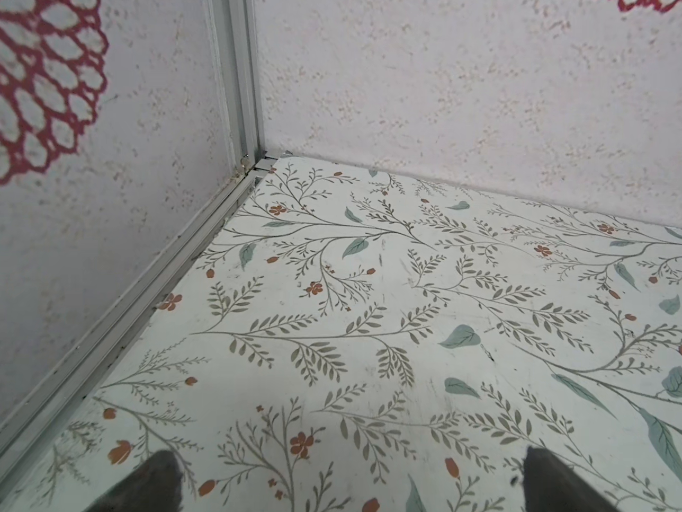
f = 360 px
> Camera-to-surface at (x=459, y=487) range?
[A] 18.2 cm [B] 34.9 cm [C] 9.5 cm
A
> What's the depth to the surface at (x=472, y=256)?
[A] 31.2 cm [B] 15.8 cm [C] 7.9 cm
A
> Would the surface at (x=590, y=426) be farther from the viewpoint than the surface at (x=625, y=64)?
[A] No [B] Yes
A
